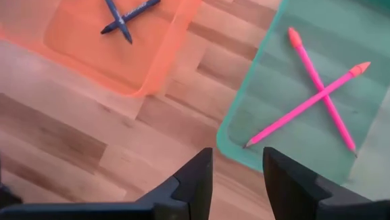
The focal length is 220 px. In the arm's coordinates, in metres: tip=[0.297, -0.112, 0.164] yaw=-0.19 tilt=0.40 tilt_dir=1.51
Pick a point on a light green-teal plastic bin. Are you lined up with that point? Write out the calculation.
Light green-teal plastic bin: at (270, 85)
Where the gripper would land: (236, 138)
Gap right in the picture ≈ 0.044 m
Gap up in the picture ≈ 0.071 m
Picture right, in the arm's axes = (cos(yaw), sin(yaw)) = (cos(-0.19), sin(-0.19)) = (0.982, -0.189)
Picture up, in the arm's axes = (-sin(yaw), cos(yaw)) = (0.189, 0.982)
Move = gap right × picture right + gap up × picture up = 0.044 × (0.982, -0.189) + 0.071 × (0.189, 0.982) = (0.057, 0.061) m
Target = tip + move = (0.297, -0.112) + (0.057, 0.061) = (0.354, -0.051) m
Length of the move = √(0.057² + 0.061²) = 0.083 m
Lined up (within 0.02 m)? 0.083 ≥ 0.02, so no
